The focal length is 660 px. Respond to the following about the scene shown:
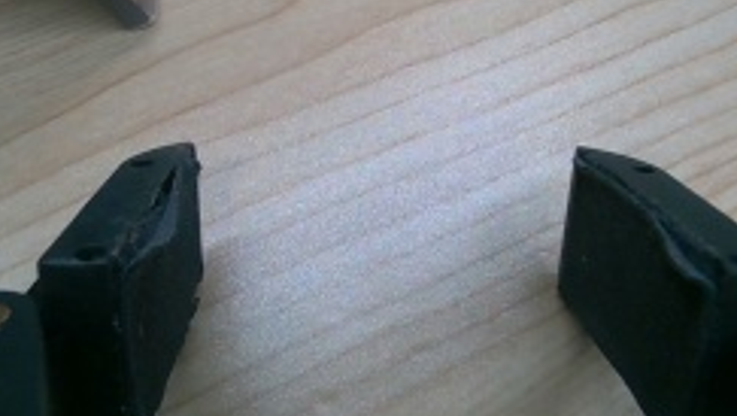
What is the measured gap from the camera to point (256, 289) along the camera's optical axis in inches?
4.16

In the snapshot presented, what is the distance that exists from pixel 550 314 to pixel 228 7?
0.289 feet

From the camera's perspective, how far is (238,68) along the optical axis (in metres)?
0.128

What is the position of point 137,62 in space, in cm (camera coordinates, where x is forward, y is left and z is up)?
(12.8, 4.6, 2.9)

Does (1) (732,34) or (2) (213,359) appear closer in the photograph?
(2) (213,359)

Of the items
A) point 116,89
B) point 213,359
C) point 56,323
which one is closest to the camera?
point 56,323

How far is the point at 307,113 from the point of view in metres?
0.124

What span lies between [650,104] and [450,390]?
0.070m

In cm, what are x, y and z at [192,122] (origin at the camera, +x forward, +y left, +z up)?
(12.1, 3.3, 1.6)

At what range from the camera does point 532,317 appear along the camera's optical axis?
4.21 inches

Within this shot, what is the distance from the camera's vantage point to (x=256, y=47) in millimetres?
131

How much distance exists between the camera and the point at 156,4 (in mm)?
135

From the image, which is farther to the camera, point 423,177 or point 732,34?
point 732,34

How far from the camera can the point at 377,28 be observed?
0.136 meters

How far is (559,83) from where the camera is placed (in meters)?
0.132

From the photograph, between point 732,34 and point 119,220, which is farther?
point 732,34

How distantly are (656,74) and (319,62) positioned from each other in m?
0.067

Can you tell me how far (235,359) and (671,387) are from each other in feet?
0.193

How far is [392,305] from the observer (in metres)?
0.106

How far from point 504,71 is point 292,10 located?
0.046 m

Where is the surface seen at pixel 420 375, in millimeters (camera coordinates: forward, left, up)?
(101, -7, -25)

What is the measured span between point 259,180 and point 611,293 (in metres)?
0.060

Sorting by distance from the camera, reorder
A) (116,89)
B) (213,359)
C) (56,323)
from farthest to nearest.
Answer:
1. (116,89)
2. (213,359)
3. (56,323)
